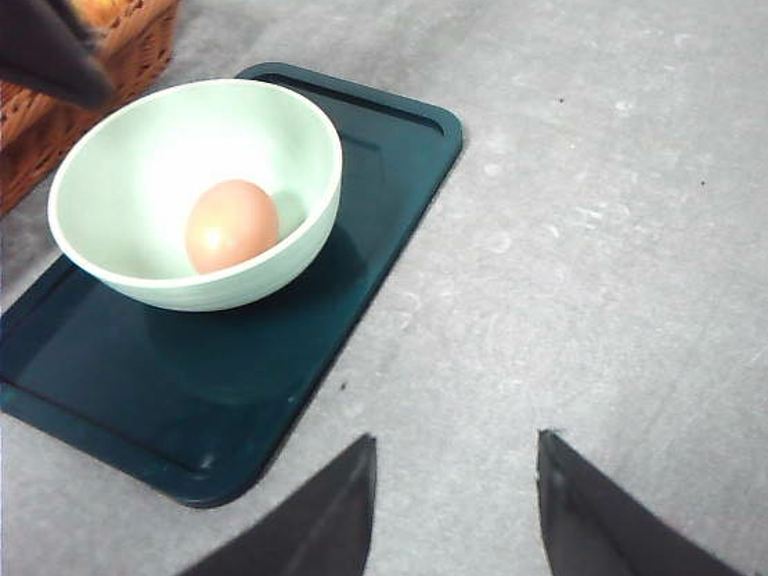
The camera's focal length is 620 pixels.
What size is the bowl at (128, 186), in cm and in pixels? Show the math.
Actual span ≈ 13.1 cm
Edge pixels: (50, 195), (339, 195)
Span in pixels = 339 - 50 = 289 px
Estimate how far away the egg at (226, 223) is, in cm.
29.7
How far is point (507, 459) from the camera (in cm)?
28.0
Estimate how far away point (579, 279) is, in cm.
33.3
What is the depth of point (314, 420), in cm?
29.1
